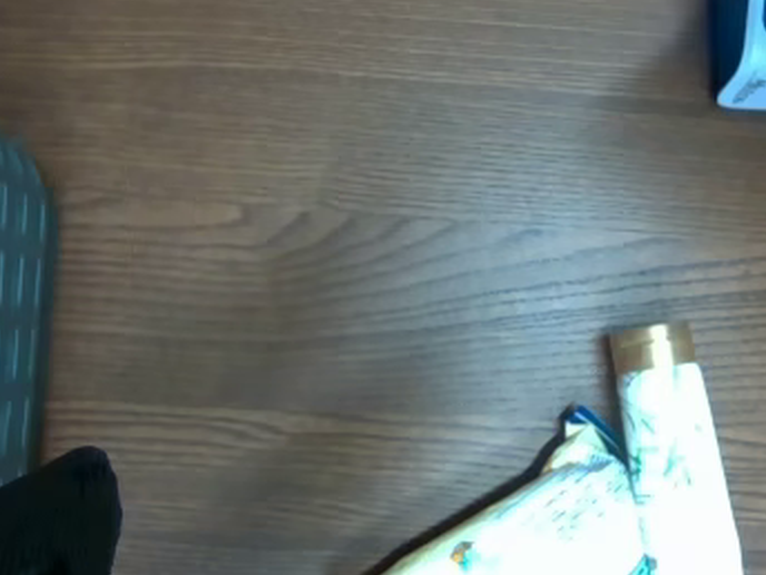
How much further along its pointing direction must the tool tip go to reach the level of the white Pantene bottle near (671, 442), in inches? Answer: About 9.5 inches along the axis.
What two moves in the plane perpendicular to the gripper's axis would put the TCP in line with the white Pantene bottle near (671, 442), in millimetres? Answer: Aligning the claw with the white Pantene bottle near (671, 442) in the end effector's frame takes 105 millimetres right and 212 millimetres down.
